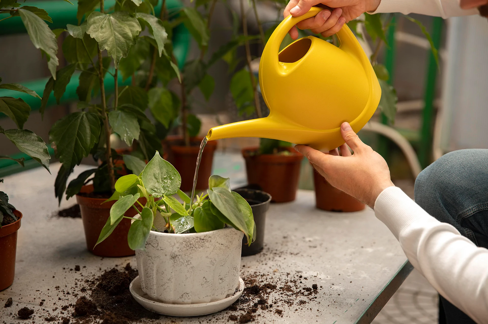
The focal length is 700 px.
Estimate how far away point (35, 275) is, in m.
1.12
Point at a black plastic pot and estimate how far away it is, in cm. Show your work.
Pixel: (259, 216)
Edges: (255, 254), (256, 190)
Size in the image = sqrt((256 - 255)**2 + (254 - 190)**2) = 64 px
Real size ~ 11.1 cm
Distance from the camera = focal length * real size / size in the image = 700 * 11.1 / 64 = 121.4 cm
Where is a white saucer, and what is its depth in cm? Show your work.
Pixel: (181, 308)
Edges: (133, 296), (231, 304)
Size in the image = sqrt((231 - 133)**2 + (304 - 296)**2) = 98 px
Real size ~ 13.9 cm
Distance from the camera = focal length * real size / size in the image = 700 * 13.9 / 98 = 99.3 cm
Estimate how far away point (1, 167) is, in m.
1.59
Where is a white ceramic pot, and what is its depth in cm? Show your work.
Pixel: (190, 265)
Edges: (139, 272), (240, 259)
Size in the image = sqrt((240 - 139)**2 + (272 - 259)**2) = 102 px
Real size ~ 14.1 cm
Distance from the camera = focal length * real size / size in the image = 700 * 14.1 / 102 = 96.8 cm
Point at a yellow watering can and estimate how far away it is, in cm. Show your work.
Pixel: (310, 89)
Edges: (208, 139), (367, 60)
Size in the image = sqrt((367 - 208)**2 + (139 - 60)**2) = 178 px
Real size ~ 25.5 cm
Distance from the camera = focal length * real size / size in the image = 700 * 25.5 / 178 = 100.3 cm
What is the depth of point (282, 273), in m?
1.14
